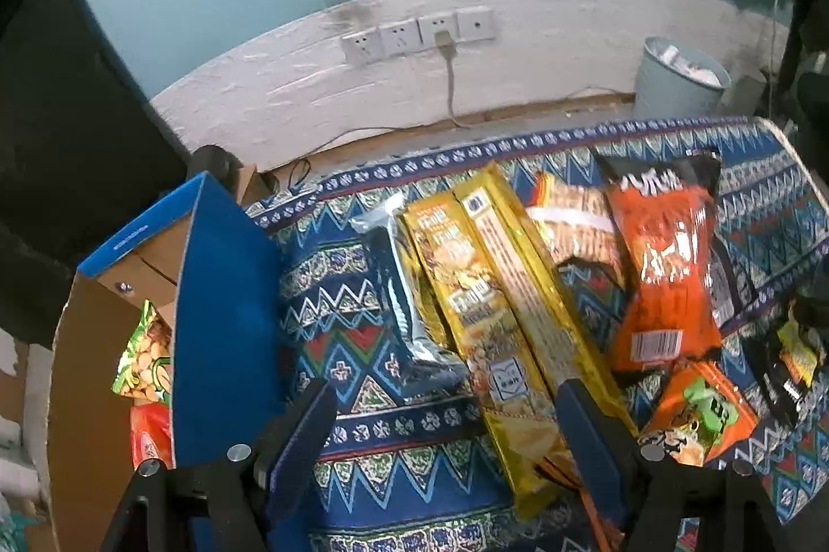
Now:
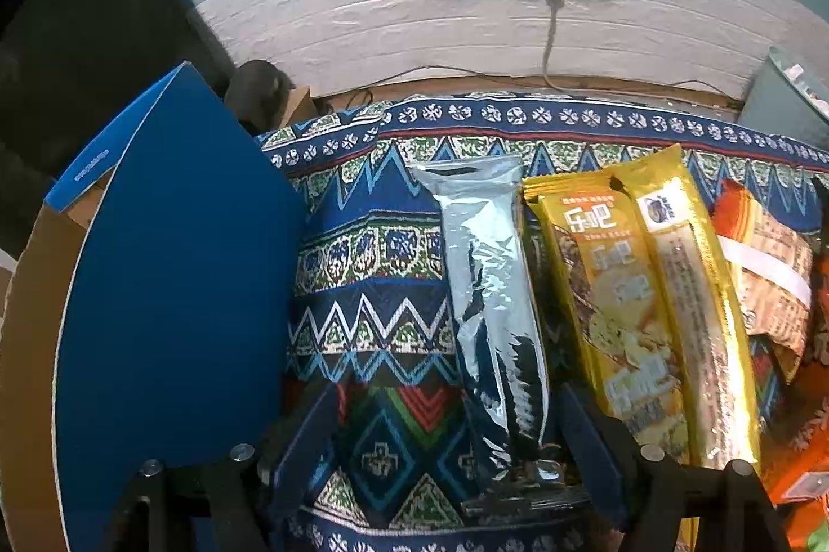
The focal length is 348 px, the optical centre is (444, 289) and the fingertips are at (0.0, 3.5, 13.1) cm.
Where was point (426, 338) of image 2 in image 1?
[357, 302]
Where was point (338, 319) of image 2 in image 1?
[309, 305]
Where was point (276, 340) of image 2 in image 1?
[272, 331]
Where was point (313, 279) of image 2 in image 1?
[291, 289]
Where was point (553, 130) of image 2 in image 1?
[419, 174]
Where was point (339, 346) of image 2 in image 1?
[311, 319]
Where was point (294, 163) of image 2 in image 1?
[267, 225]
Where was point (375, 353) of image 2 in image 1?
[331, 315]
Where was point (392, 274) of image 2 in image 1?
[334, 274]
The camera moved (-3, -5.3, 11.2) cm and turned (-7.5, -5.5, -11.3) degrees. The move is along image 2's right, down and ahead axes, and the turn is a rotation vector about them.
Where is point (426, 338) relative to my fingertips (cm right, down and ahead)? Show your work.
Match in image 1: (357, 302)
Lens distortion: small
Corrected for the turn = (357, 302) rotated by (7.5, 5.5, 11.3) degrees = (395, 243)
Disparity in y = 243 - 338 = -95 px
Pixels from centre = 243 - 289 = -46 px
Depth = (focal length * move down - pixels from centre * move ahead) / disparity = (348 * (-5.3) - (-46) * 11.2) / (-95) = (-1844.4 - (-515.2)) / (-95) = -1329.2 / (-95) = 14.0 cm
Right of the camera = (x - centre x) * depth / focal length = (426 - 444) * 14.0 / 348 = -0.7 cm
Down from the camera = (y - centre y) * depth / focal length = (338 - 289) * 14.0 / 348 = 2.0 cm
From the fingertips = (right, down, depth) - fingertips = (-0.7, 2.0, 14.0) - (0.0, 3.5, 13.1) = (-0.7, -1.5, 0.9) cm
Between the fingers? maybe
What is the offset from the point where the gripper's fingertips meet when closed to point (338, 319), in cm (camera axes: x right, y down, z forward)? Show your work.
Match in image 1: (309, 305)
Lens distortion: small
Corrected for the turn = (309, 305) rotated by (7.5, 5.5, 11.3) degrees = (349, 237)
Disparity in y = 237 - 319 = -82 px
Pixels from centre = 237 - 289 = -52 px
Depth = (focal length * move down - pixels from centre * move ahead) / disparity = (348 * (-5.3) - (-52) * 11.2) / (-82) = (-1844.4 - (-582.4)) / (-82) = -1262 / (-82) = 15.4 cm
Right of the camera ≈ -4.9 cm
Down from the camera ≈ 1.3 cm
From the fingertips = (right, down, depth) - fingertips = (-4.9, 1.3, 15.4) - (0.0, 3.5, 13.1) = (-4.9, -2.2, 2.3) cm
Between the fingers? no
